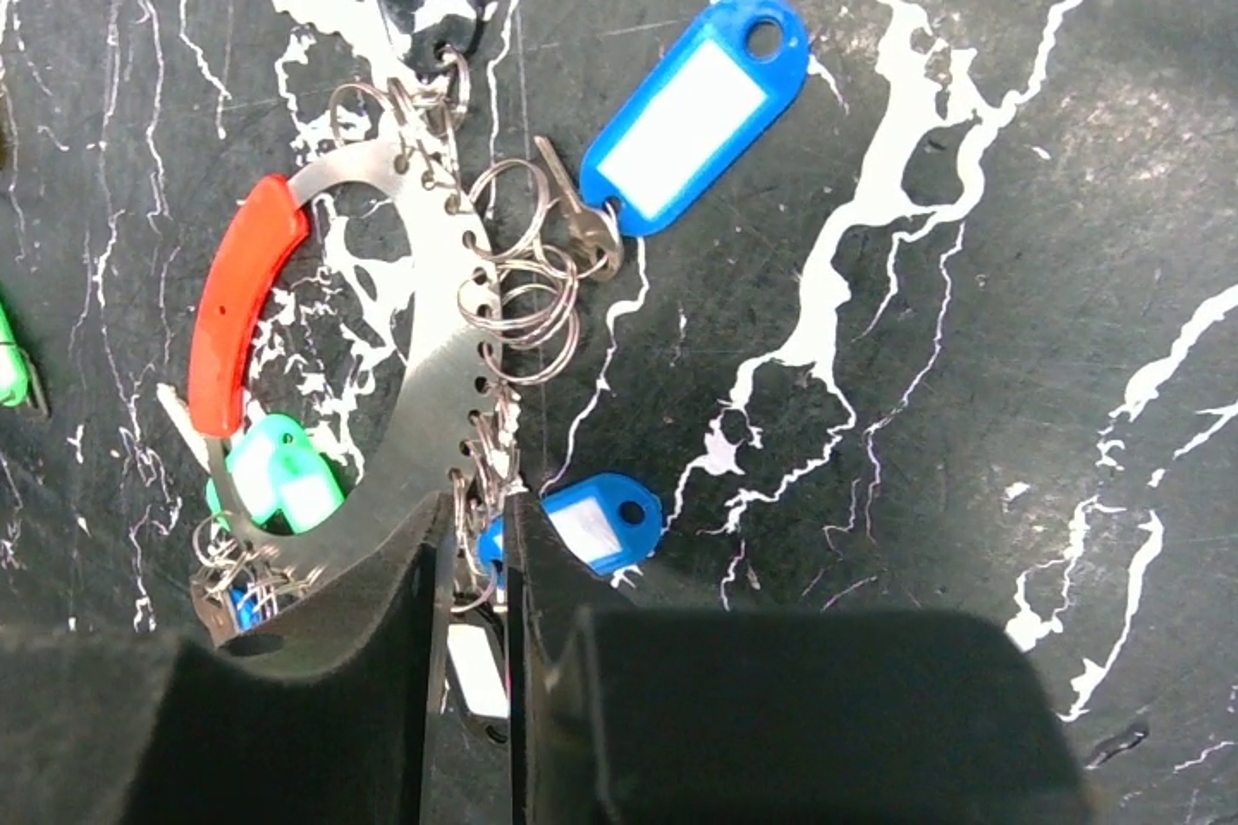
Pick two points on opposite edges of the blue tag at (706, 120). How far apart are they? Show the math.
Physical size ≈ 2.2 cm
Opposite edges: (651, 73), (741, 150)
Size in pixels = √((741 − 651)² + (150 − 73)²) = 118 px
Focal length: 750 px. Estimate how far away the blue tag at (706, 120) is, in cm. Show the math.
Distance from the camera = focal length × physical size ÷ size in pixels = 750 × 2.2 ÷ 118 = 14.0 cm
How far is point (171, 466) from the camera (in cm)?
24.1
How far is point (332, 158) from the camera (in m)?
0.177
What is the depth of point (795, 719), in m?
0.031
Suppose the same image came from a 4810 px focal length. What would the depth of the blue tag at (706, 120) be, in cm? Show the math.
Distance from the camera = focal length × physical size ÷ size in pixels = 4810 × 2.2 ÷ 118 = 89.7 cm
